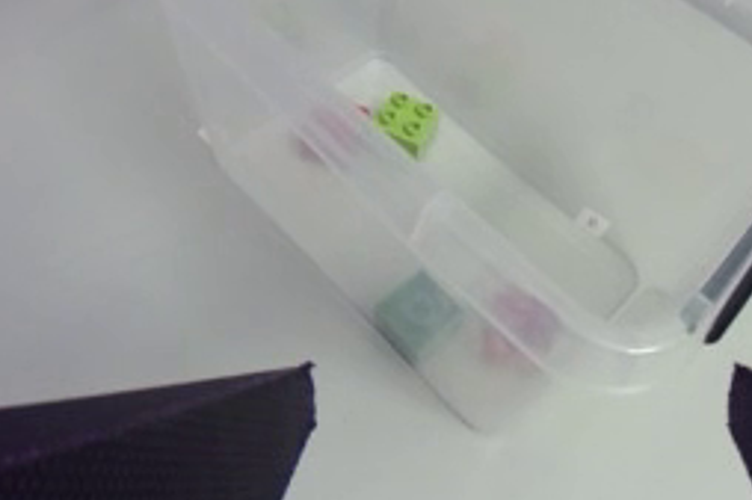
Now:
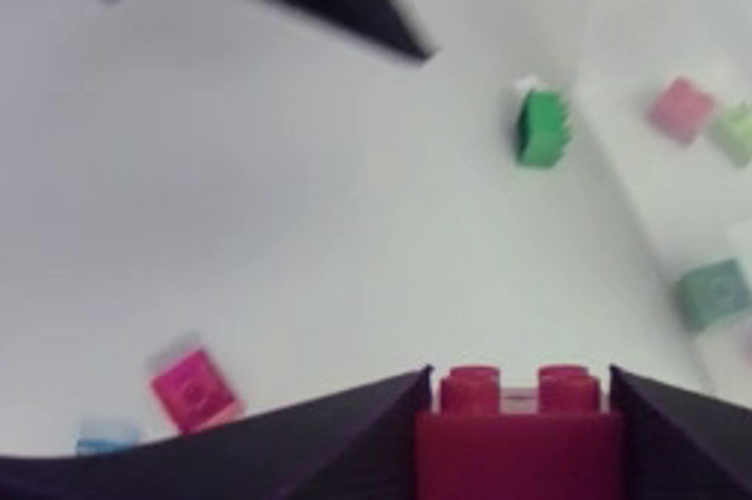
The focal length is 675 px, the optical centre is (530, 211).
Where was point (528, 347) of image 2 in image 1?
hidden
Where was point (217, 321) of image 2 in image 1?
out of view
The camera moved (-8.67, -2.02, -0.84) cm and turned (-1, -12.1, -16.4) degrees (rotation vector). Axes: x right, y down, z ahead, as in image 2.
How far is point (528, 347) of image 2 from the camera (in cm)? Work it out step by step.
In image 1: hidden, so can't triangulate
Estimated depth ≈ 32.7 cm
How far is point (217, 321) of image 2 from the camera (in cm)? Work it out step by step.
In image 1: out of view, so can't triangulate
Estimated depth ≈ 30.0 cm
